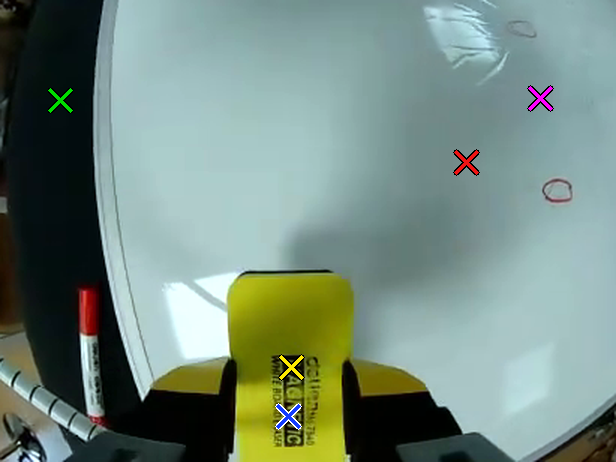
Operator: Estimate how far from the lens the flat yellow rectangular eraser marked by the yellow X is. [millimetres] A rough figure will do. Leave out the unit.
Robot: 106
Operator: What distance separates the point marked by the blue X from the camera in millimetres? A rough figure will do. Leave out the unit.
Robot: 104
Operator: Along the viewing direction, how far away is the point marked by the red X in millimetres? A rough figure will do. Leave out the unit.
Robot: 200
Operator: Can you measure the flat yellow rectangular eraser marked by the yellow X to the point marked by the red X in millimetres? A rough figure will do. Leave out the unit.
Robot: 179
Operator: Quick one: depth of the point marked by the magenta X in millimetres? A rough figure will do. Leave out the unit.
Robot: 201
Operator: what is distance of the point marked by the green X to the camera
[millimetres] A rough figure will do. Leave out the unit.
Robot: 200
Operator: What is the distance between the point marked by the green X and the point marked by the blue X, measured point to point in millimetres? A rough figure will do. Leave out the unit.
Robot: 300
